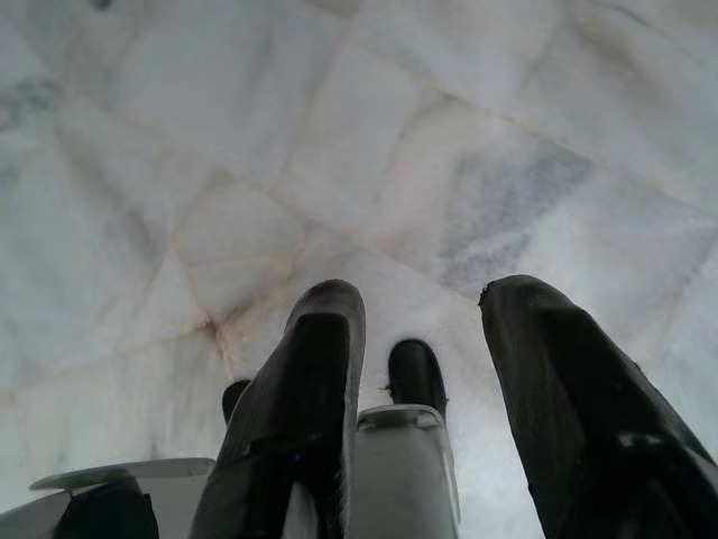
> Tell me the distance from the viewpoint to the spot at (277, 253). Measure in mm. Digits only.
689
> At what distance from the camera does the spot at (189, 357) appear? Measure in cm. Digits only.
70
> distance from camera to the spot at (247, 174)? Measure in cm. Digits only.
71
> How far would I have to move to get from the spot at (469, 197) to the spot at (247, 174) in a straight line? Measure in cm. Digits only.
34
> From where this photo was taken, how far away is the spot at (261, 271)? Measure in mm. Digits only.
691
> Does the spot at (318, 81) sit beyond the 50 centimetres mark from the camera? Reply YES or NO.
YES
